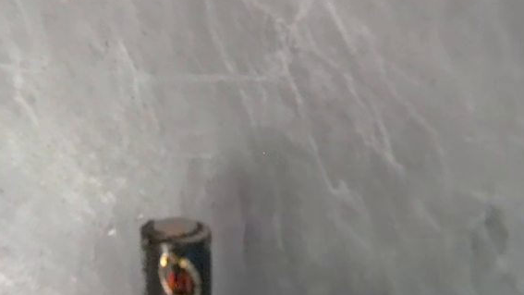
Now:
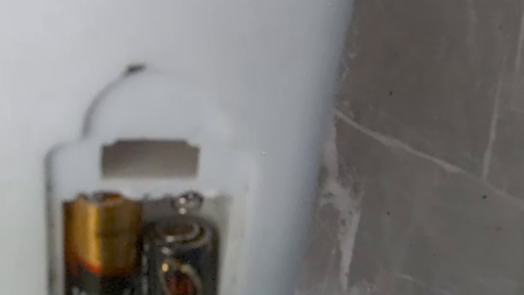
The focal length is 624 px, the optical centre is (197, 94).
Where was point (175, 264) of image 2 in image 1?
moved
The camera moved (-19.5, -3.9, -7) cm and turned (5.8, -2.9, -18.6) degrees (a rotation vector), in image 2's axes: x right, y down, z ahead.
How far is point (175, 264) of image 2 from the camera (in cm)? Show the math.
Match in image 1: it moved, so can't triangulate
Depth ~ 8.3 cm
